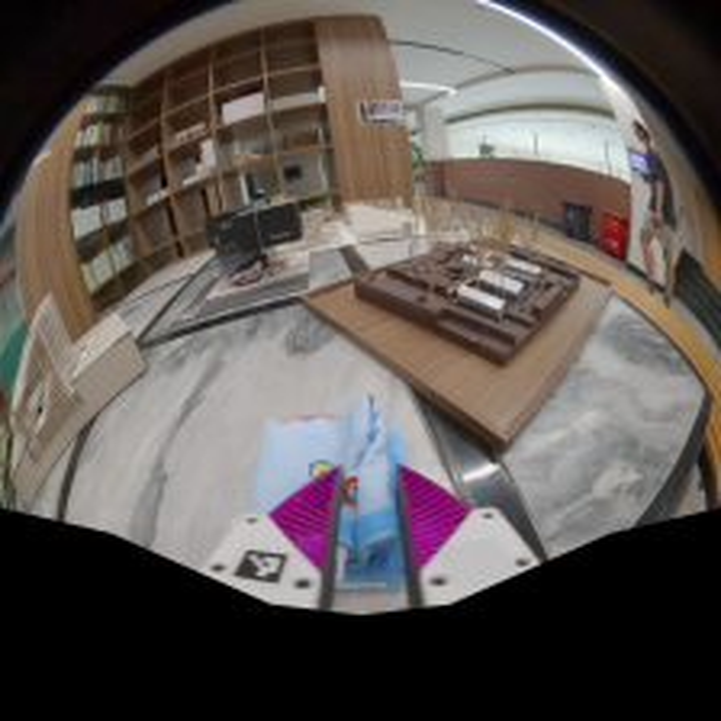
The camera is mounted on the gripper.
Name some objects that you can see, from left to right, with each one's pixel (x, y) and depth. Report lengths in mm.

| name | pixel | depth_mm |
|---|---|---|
| black box | [233, 236] | 691 |
| black box | [278, 223] | 573 |
| brown architectural model | [487, 304] | 356 |
| wooden board | [494, 403] | 266 |
| black trash bin | [577, 217] | 2493 |

